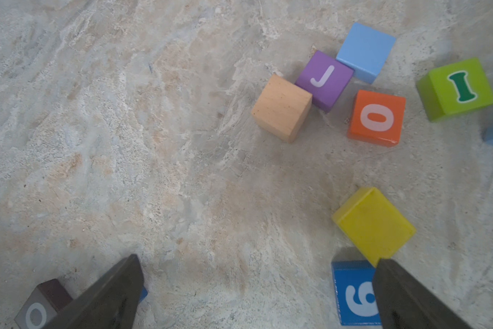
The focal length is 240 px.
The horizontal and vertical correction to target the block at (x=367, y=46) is 3.0 inches right and 2.4 inches up.
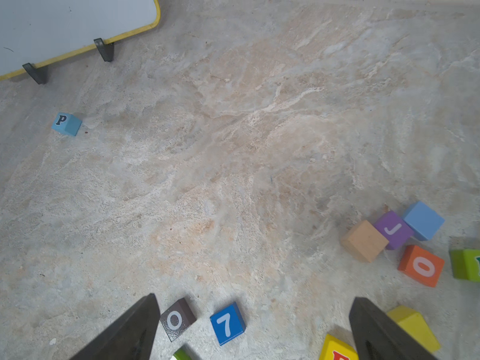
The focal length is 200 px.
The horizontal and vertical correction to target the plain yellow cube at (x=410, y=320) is 5.8 inches right and 3.9 inches down.
